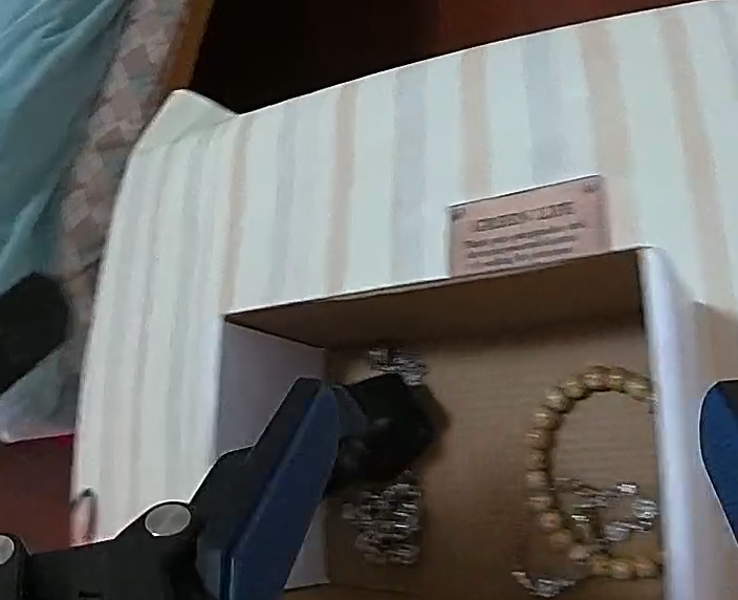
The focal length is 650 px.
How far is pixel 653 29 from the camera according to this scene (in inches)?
10.14

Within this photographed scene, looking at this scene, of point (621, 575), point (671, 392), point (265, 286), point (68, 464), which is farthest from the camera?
point (68, 464)

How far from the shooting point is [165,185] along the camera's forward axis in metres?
0.45

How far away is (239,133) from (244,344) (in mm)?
186

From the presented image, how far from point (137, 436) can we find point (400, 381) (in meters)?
0.22

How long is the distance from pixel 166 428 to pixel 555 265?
28.8cm

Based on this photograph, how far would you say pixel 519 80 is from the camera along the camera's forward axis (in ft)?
0.97

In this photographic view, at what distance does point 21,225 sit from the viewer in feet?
1.56

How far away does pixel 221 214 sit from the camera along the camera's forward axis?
0.40m

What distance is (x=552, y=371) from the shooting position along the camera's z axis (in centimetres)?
25.2

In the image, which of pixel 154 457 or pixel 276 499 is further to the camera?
pixel 154 457

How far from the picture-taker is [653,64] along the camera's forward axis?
0.25 m

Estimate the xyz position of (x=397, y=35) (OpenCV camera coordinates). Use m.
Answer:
(0.036, -0.433, 1.007)

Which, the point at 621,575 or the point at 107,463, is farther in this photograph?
the point at 107,463

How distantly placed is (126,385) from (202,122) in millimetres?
236

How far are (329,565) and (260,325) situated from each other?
120mm

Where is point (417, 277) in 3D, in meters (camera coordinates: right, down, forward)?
(0.023, -0.011, 0.303)

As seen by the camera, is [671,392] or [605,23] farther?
[605,23]

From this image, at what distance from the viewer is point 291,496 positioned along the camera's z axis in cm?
9.6

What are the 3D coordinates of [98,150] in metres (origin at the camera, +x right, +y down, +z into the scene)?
(-0.263, -0.130, 0.565)

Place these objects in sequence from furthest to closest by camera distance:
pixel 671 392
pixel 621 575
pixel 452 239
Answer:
pixel 452 239
pixel 621 575
pixel 671 392

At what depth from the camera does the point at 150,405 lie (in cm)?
40.4

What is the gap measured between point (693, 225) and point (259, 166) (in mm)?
258
